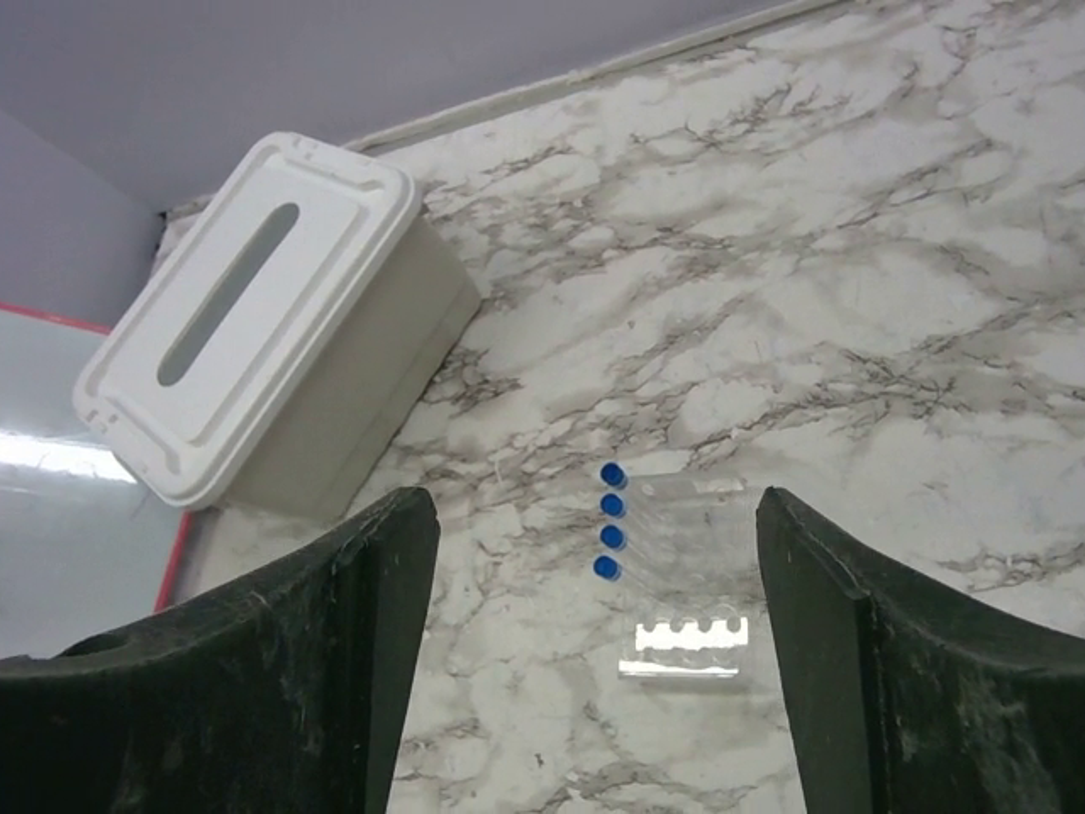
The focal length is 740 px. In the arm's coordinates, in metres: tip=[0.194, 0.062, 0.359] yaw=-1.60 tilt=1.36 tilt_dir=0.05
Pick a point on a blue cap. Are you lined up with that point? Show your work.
Blue cap: at (617, 482)
Spot straight below the gripper: (830, 688)
Error right in the picture ≈ -0.100 m
Error up in the picture ≈ 0.115 m
Picture right, in the arm's axes = (cos(yaw), sin(yaw)) = (cos(-1.60), sin(-1.60)) = (-0.029, -1.000)
Picture up, in the arm's axes = (-sin(yaw), cos(yaw)) = (1.000, -0.029)
Move = error right × picture right + error up × picture up = -0.100 × (-0.029, -1.000) + 0.115 × (1.000, -0.029) = (0.118, 0.097) m
New position = tip + move = (0.194, 0.062) + (0.118, 0.097) = (0.312, 0.159) m
Distance to move = √(0.118² + 0.097²) = 0.153 m
Lined up (within 0.02 m)? 0.153 ≥ 0.02, so no
